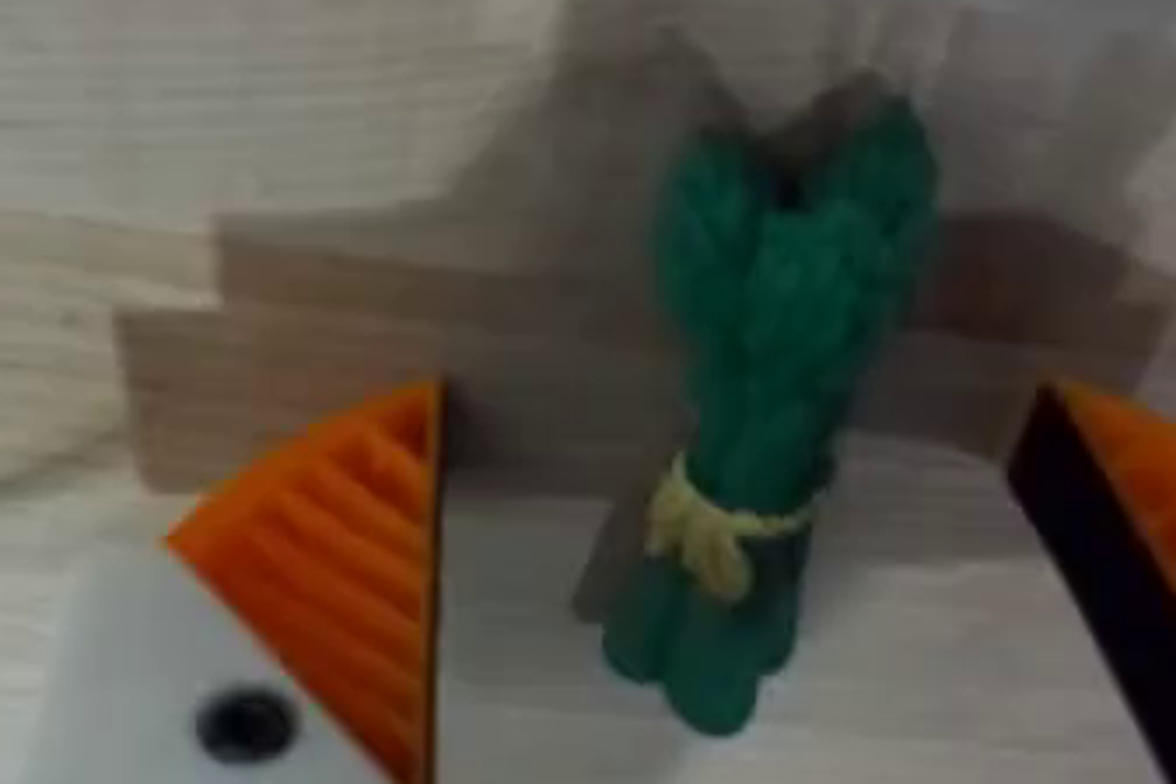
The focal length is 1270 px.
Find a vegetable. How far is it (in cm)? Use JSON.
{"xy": [764, 414], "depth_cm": 17.3}
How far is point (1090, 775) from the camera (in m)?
0.228
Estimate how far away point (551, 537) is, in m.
0.196
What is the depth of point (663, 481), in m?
0.192
